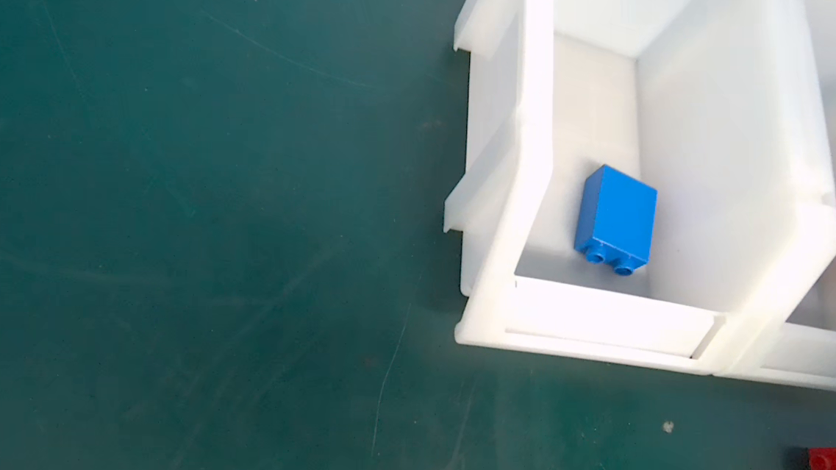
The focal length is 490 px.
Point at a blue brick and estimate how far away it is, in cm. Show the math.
Position in the image: (612, 229)
Endpoints: (609, 265), (625, 174)
Span in pixels = sqrt((625 - 609)^2 + (265 - 174)^2) = 92 px
Physical span: about 4.1 cm
Depth = focal length * physical span / span in pixels = 490 * 4.1 / 92 = 21.8 cm
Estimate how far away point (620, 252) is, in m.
0.227
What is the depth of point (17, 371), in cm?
15.9
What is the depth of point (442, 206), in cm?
22.1
